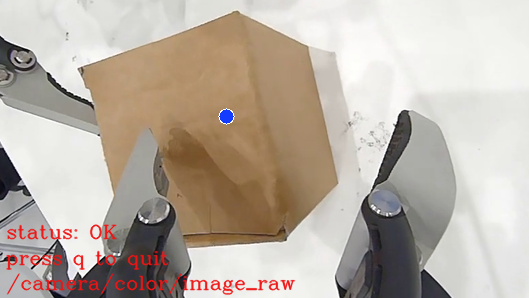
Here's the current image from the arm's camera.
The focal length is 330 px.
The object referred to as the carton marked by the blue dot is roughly 0.12m long.
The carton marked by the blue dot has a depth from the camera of 0.12m.
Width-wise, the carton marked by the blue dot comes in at 0.08m.
